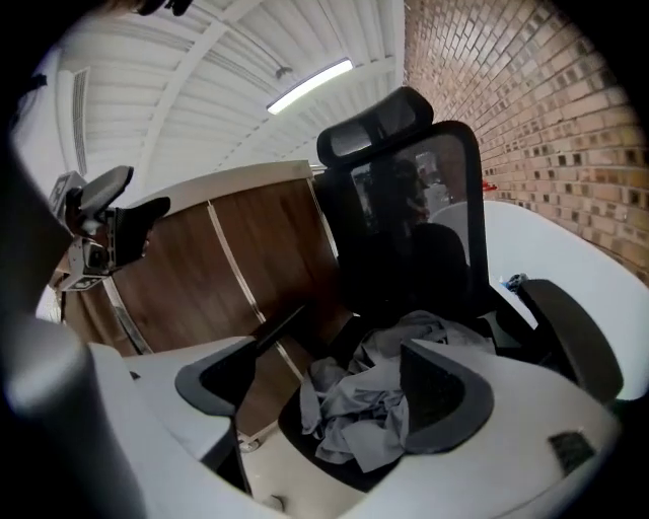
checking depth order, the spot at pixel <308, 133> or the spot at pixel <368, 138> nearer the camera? the spot at pixel <368, 138>
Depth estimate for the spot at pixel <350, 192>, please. 46.7 cm
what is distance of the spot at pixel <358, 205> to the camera 46.6 cm
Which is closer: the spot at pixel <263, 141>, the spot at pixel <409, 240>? the spot at pixel <409, 240>
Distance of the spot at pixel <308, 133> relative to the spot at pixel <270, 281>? 392.2 cm
